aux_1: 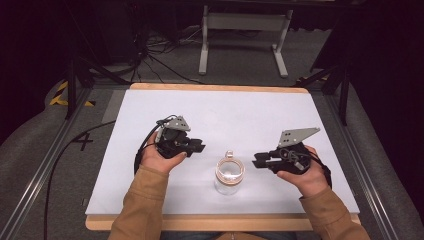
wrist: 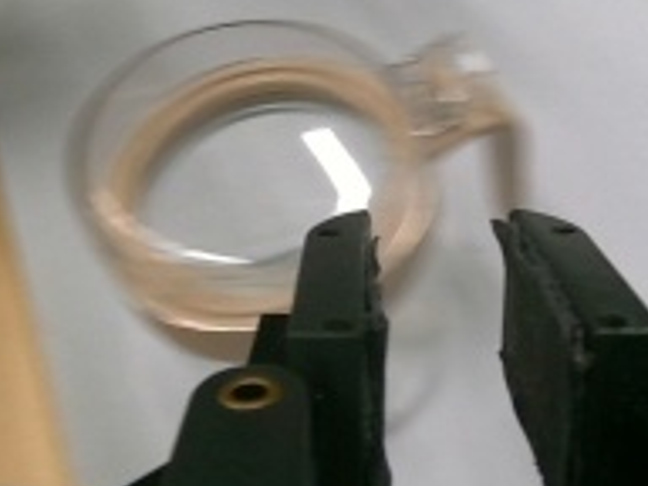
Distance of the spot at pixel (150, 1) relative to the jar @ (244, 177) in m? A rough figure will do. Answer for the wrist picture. 0.12m
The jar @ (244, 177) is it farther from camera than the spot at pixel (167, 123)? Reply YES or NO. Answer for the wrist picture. YES
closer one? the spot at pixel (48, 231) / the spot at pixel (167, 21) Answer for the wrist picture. the spot at pixel (48, 231)
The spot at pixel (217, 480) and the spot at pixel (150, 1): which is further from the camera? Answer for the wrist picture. the spot at pixel (150, 1)
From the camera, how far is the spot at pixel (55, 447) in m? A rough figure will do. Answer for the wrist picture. 0.25m
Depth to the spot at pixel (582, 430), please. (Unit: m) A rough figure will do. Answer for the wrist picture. 0.07m
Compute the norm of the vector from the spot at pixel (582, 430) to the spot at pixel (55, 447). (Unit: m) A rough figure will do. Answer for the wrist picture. 0.21m
